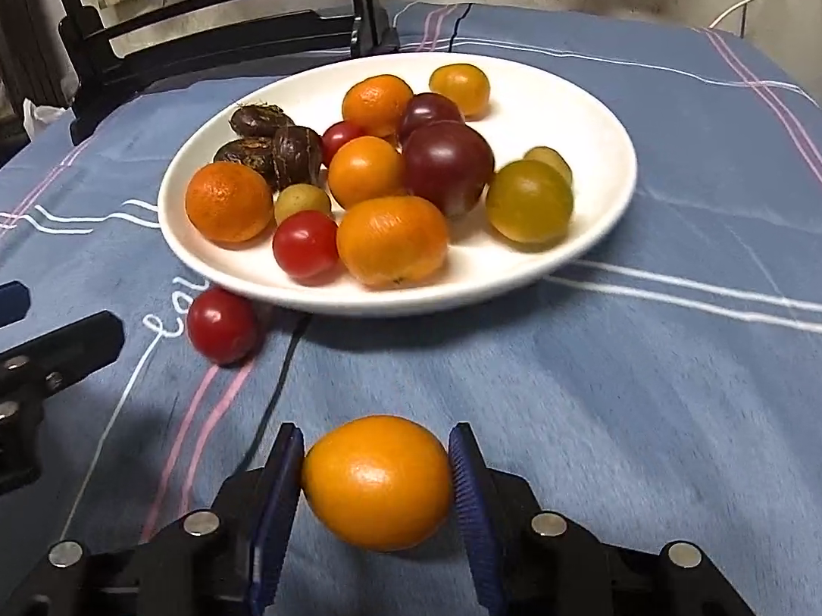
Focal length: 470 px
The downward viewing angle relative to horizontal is 49 deg.
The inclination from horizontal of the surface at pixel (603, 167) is 48 deg.
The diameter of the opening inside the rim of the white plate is 24.7 cm.
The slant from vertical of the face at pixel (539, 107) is 52 deg.
